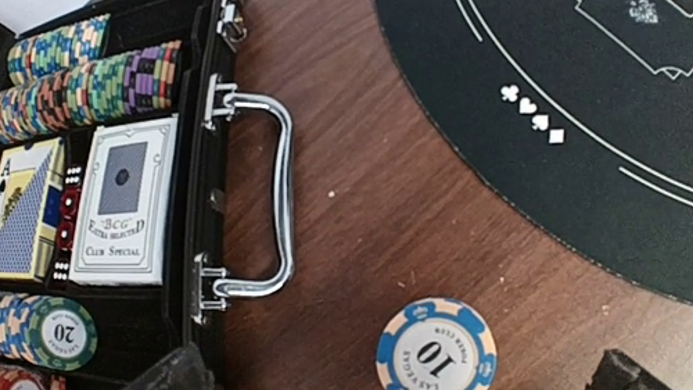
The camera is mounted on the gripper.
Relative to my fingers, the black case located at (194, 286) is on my left.
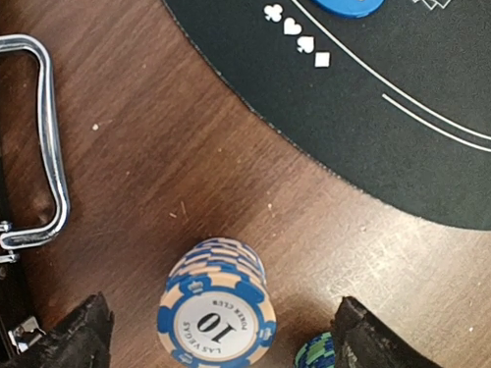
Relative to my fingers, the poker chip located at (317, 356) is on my right.
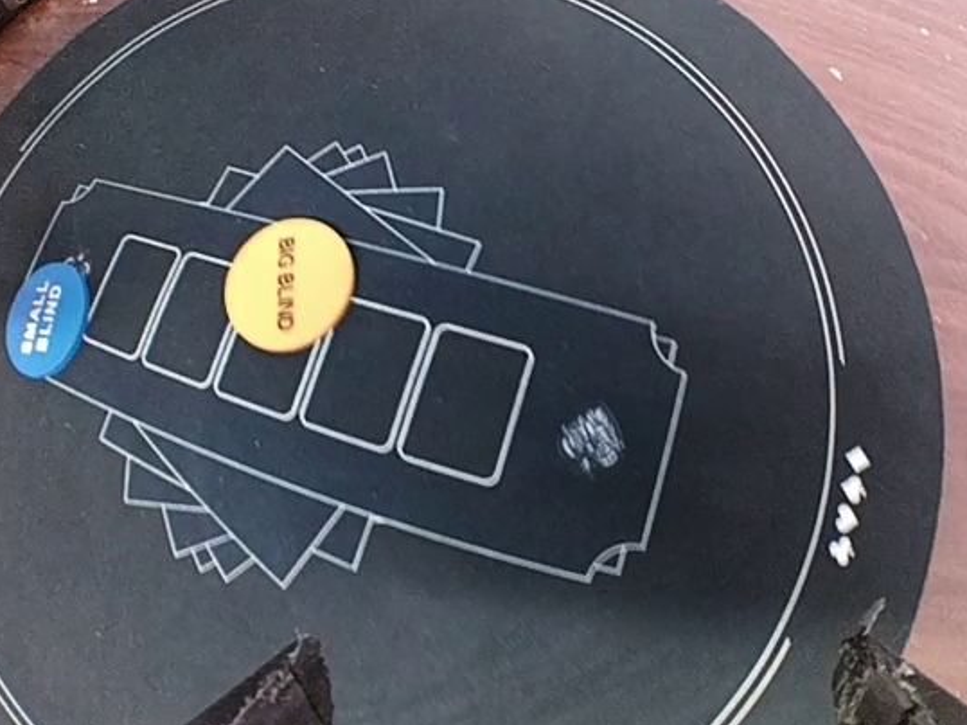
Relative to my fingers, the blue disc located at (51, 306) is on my left.
